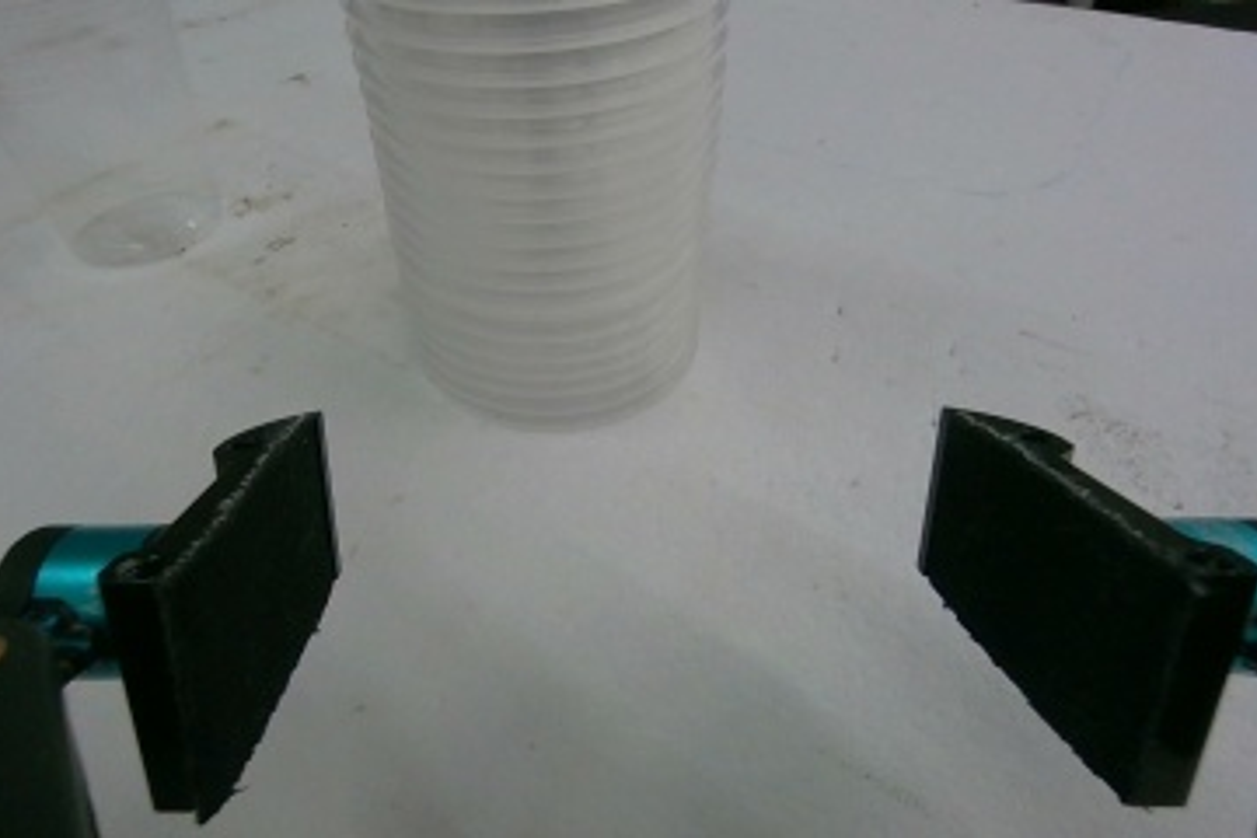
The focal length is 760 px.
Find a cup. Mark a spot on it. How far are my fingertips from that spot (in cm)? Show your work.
Where the fingertips would meet: pixel (607, 462), depth ≈ 11.2 cm
Cup: pixel (61, 64), depth ≈ 19.6 cm
Ahead = object depth − fingertip depth = 19.6 − 11.2 = 8.4 cm
Right of the fingertips ≈ -13.5 cm
Down from the fingertips ≈ -9.9 cm
Total distance = √(ahead² + right² + down²) = √(8.4² + (-13.5)² + (-9.9)²) = 18.7 cm
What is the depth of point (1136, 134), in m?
0.251
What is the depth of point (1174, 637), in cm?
6.2
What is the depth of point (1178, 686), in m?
0.063
